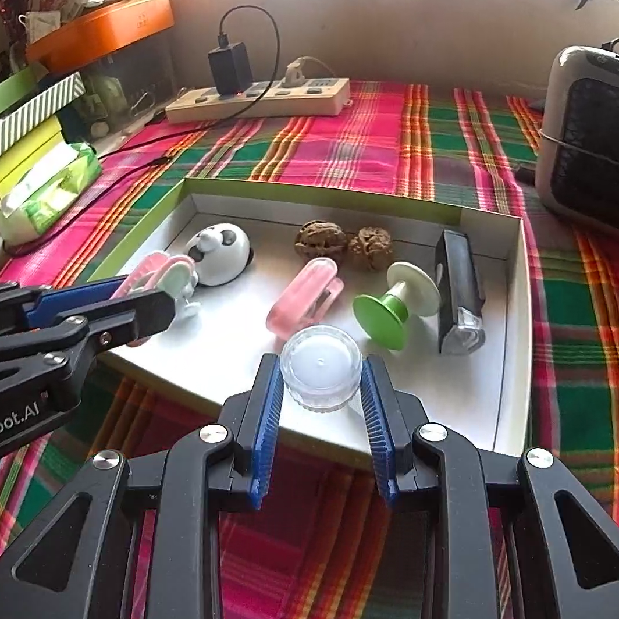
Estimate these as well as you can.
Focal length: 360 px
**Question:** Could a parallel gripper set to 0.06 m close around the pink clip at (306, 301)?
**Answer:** yes

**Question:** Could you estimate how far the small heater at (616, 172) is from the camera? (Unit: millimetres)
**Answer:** 171 mm

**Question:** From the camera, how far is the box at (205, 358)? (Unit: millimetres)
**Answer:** 187 mm

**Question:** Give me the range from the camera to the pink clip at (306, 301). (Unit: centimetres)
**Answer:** 18 cm

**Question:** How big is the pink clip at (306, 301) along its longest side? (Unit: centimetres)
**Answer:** 5 cm

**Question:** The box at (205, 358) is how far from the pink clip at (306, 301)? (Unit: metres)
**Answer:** 0.07 m

